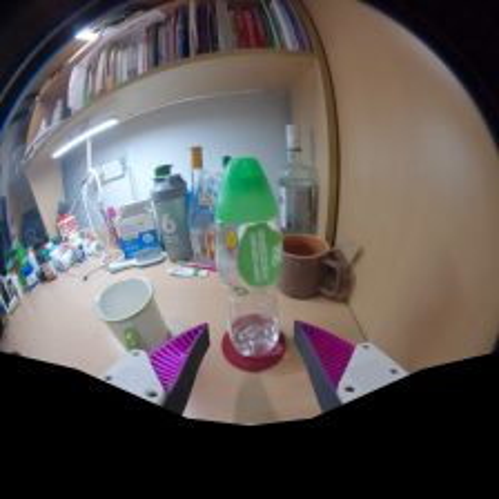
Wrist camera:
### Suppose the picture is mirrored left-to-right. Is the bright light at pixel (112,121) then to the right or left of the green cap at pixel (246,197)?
Right

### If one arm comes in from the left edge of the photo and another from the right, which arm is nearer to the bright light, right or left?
Left

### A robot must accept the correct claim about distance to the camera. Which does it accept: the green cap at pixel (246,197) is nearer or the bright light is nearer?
The green cap is nearer

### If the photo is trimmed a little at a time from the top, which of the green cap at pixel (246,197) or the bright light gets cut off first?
The bright light

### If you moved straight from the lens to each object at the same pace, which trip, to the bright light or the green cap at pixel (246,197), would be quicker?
The green cap

